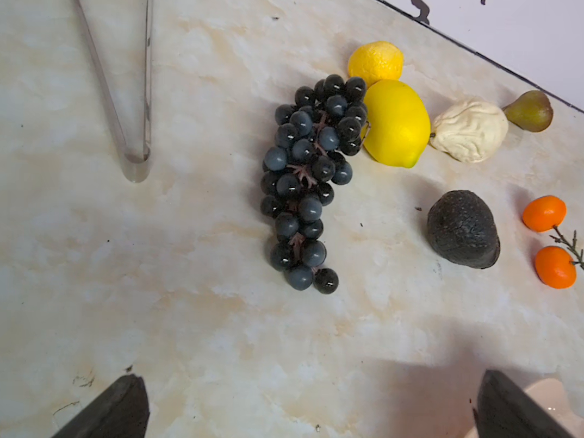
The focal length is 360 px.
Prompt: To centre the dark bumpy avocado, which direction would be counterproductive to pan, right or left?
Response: left

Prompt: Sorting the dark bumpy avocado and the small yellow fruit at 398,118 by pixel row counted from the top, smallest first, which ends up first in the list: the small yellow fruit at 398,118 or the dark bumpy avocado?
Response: the small yellow fruit

